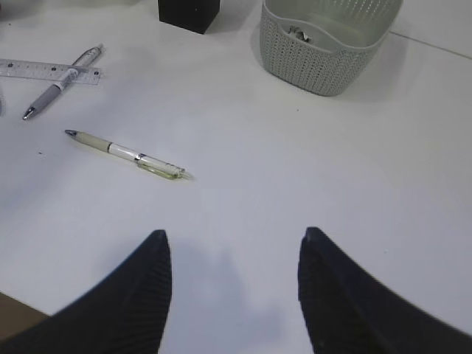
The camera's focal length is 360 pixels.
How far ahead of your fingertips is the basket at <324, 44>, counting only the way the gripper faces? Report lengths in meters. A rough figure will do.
Close to 0.34 m.

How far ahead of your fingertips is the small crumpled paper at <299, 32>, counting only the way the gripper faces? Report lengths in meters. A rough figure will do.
Close to 0.34 m.

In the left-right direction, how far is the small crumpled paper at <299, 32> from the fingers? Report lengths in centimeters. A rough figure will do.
My estimate is 8 cm right.

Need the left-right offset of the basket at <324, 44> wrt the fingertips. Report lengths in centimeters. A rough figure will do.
Maybe 11 cm right.

